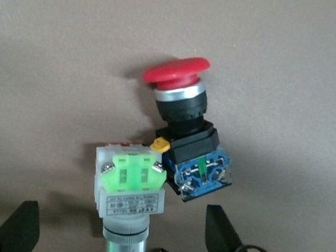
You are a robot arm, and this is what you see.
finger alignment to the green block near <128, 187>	right by 3 mm / up by 24 mm
